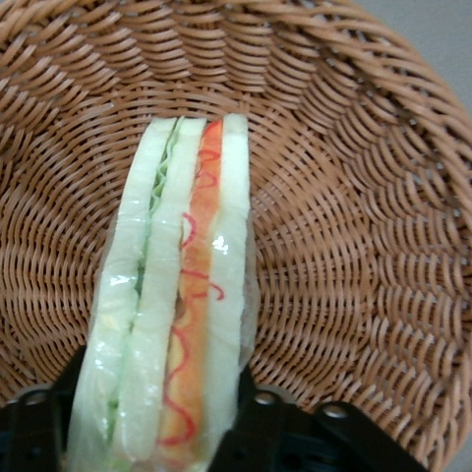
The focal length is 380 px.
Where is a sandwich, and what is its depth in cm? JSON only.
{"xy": [174, 295], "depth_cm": 12.3}
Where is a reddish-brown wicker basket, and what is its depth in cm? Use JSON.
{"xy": [366, 246], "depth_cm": 19.8}
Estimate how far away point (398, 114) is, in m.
0.15
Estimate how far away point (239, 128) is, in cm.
16.3
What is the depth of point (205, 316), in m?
0.12
